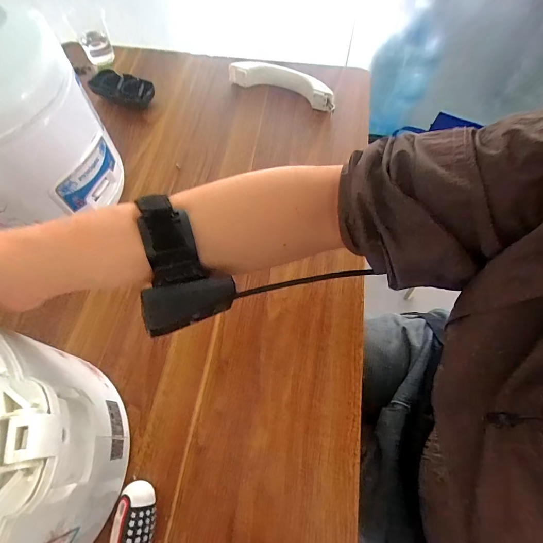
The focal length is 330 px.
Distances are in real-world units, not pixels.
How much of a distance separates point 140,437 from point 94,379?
0.085m

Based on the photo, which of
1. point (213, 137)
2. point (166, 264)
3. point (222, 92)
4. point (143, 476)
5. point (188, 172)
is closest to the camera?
point (166, 264)

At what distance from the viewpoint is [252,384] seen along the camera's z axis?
36.5cm

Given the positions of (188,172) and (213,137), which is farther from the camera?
(213,137)

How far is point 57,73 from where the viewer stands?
1.068 ft

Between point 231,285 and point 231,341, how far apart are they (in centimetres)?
14.2

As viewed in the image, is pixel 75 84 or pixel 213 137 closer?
pixel 75 84

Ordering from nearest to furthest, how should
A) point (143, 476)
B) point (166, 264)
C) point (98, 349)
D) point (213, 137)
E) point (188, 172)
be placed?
point (166, 264) → point (143, 476) → point (98, 349) → point (188, 172) → point (213, 137)

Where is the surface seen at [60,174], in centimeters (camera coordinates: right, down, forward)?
(-22.7, -10.4, 35.5)

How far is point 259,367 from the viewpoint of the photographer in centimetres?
37.4

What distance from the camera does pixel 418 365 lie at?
0.446 m

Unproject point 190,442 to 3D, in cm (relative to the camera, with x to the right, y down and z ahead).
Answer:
(-8.3, 17.7, 34.0)

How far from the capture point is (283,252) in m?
0.286

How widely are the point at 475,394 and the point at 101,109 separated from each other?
0.665m

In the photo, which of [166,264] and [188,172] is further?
[188,172]

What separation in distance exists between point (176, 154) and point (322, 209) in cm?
34.4

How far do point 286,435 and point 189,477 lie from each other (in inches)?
4.10

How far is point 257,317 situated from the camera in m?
0.396

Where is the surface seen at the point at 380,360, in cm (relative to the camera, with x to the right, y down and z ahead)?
(15.2, 12.4, 46.0)

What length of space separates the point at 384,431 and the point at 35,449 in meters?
0.393

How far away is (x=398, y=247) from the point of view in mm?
233

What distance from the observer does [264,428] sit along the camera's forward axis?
1.136ft

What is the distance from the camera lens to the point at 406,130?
1.582 meters
